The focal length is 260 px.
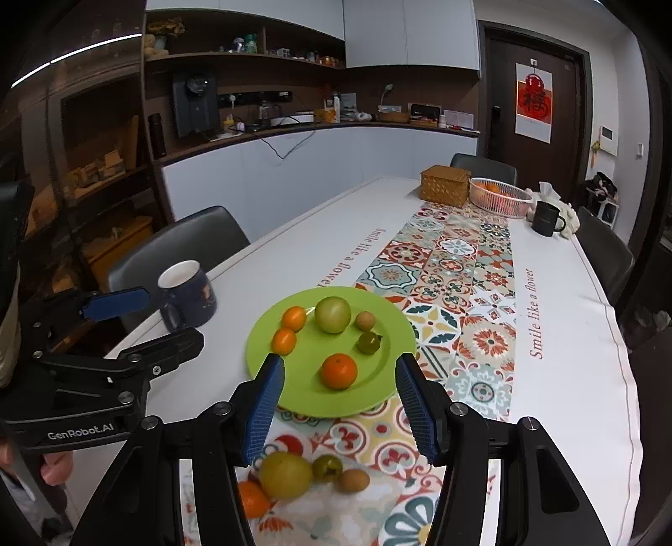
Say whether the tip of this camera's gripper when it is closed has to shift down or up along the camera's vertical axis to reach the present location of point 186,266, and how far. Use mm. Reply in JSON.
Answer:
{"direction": "up", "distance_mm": 76}

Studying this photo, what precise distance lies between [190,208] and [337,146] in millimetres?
1092

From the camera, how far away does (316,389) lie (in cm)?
28.4

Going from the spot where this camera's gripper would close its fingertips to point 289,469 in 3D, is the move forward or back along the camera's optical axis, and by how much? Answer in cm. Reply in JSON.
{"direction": "forward", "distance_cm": 4.9}

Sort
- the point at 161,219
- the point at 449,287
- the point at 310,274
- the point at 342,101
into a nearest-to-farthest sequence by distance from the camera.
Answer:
the point at 449,287 < the point at 310,274 < the point at 161,219 < the point at 342,101

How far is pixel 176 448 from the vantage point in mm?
60

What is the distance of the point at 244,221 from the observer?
1142mm

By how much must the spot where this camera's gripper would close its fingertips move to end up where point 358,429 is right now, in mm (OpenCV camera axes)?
(19, 114, 120)

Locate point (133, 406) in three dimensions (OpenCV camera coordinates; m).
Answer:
(-0.080, 0.046, 0.069)

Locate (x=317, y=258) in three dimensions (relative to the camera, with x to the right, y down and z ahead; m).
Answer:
(-0.046, -0.064, 0.535)

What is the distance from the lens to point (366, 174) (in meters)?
1.957

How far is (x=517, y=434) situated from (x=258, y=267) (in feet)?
1.702

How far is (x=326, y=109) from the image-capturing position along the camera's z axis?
150.7 centimetres

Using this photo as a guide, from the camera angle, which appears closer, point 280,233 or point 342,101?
point 280,233

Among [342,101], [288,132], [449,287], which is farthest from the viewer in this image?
[342,101]

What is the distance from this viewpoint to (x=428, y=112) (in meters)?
1.603

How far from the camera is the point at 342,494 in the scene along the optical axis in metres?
0.191

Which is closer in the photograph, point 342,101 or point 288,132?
point 288,132

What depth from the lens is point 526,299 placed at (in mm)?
398

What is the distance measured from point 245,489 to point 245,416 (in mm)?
169

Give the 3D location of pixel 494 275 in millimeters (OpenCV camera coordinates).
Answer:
(316, -29, 463)

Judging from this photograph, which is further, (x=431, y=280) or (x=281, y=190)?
(x=281, y=190)

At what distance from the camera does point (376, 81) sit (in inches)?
65.80

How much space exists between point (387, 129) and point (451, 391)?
6.346 feet

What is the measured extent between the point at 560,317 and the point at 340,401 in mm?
426

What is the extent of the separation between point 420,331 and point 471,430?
30.4cm

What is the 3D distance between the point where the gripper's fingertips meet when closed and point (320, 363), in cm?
19.8
